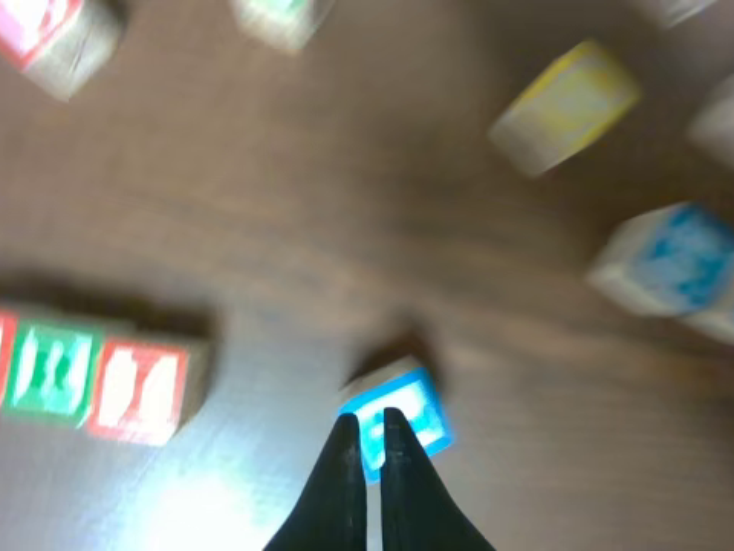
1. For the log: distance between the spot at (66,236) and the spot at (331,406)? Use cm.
About 12.9 centimeters.
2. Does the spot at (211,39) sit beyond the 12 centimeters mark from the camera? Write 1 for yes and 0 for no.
1
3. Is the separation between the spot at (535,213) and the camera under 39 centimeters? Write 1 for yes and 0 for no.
1
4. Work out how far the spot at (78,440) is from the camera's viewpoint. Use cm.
About 19.7 centimeters.
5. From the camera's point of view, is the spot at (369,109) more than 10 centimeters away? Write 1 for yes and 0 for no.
1
